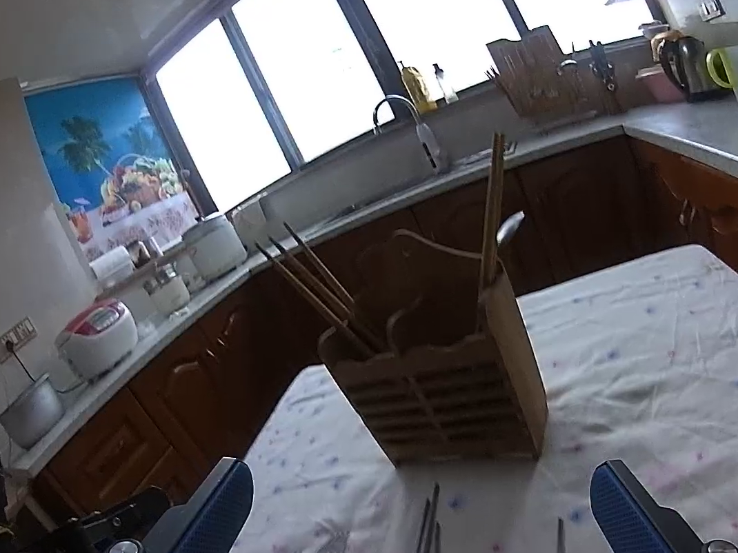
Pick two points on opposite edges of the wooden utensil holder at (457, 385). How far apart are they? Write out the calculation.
Actual size ≈ 16.5 cm
Edge pixels: (426, 241), (436, 458)
Apparent size = √((436 − 426)² + (458 − 241)²) = 217 px
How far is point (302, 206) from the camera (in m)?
1.80
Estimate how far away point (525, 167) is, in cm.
104.3
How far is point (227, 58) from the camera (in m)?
1.60
